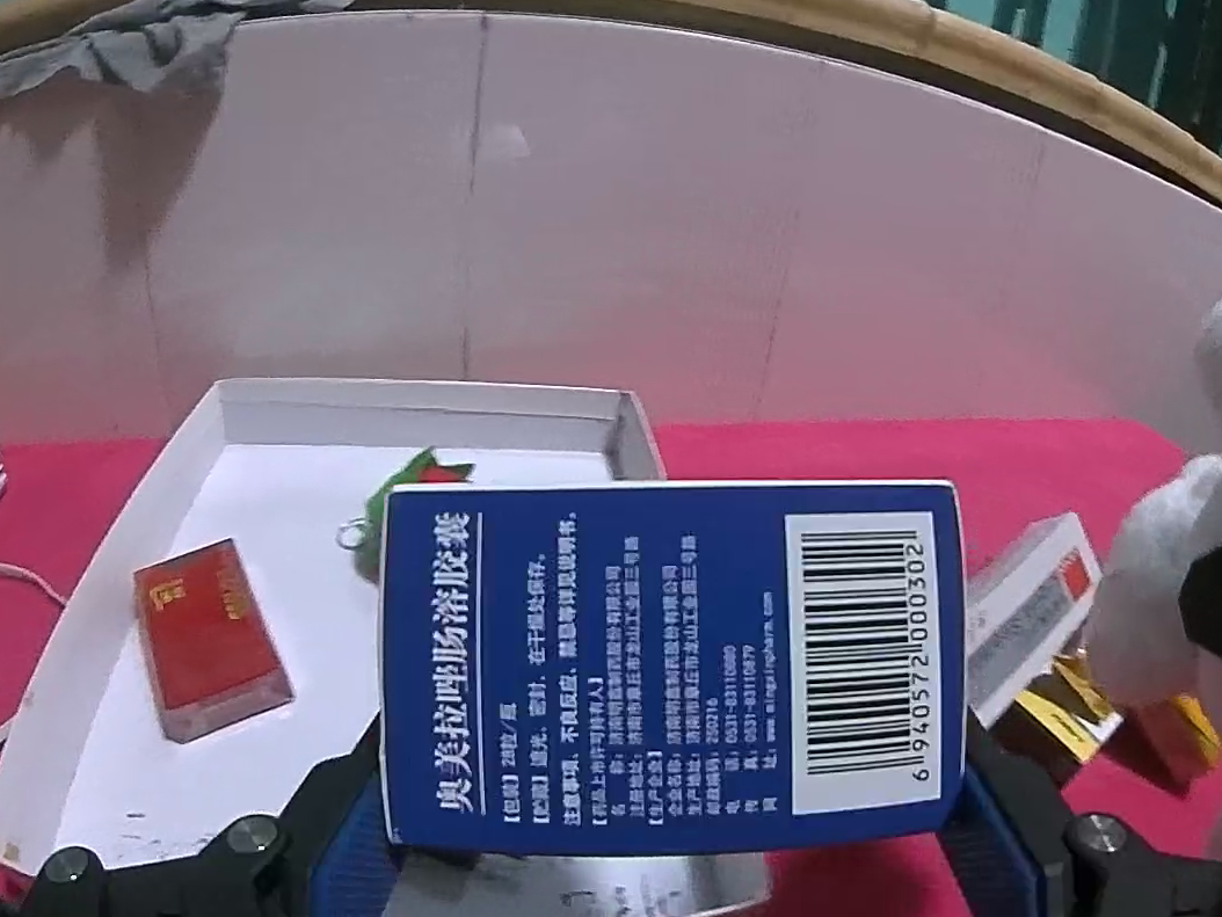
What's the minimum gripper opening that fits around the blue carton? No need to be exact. 0.05m
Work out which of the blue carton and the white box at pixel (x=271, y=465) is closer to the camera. The blue carton
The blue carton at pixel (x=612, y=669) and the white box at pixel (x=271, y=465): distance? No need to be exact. 0.36m
